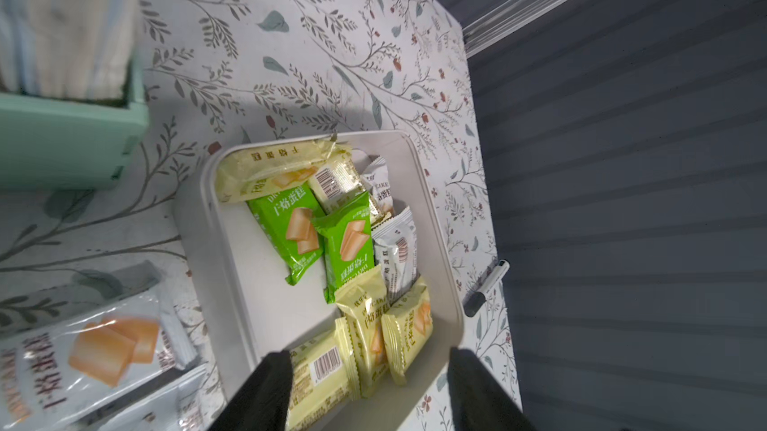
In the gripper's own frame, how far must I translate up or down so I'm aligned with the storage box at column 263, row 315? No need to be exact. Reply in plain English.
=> The gripper's vertical error to the storage box at column 263, row 315, expressed in its own frame, is 7cm down.
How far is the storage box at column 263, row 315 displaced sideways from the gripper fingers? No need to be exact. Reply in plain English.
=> Measured sideways from the fingers, the position of the storage box at column 263, row 315 is 7cm to the left.
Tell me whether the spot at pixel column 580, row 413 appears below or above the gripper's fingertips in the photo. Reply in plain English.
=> The spot at pixel column 580, row 413 appears below the gripper's fingertips in the photo.
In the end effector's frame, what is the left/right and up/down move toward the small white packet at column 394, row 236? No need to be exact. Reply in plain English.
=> Aligning the claw with the small white packet at column 394, row 236 in the gripper's own frame takes 3cm to the right and 6cm down.
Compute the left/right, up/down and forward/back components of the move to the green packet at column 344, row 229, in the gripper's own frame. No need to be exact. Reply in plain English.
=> The TCP reaches the green packet at column 344, row 229 after a tool-frame translation of 2cm to the left, 3cm down and 12cm forward.
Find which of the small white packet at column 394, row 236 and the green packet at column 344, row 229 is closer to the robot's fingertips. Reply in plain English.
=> In the comparison of the small white packet at column 394, row 236 and the green packet at column 344, row 229, the gripper's nearest is the green packet.
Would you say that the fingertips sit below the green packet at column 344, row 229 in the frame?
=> Yes.
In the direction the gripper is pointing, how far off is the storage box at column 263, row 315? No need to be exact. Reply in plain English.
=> The gripper's remaining advance to be level with the storage box at column 263, row 315 is 8cm.
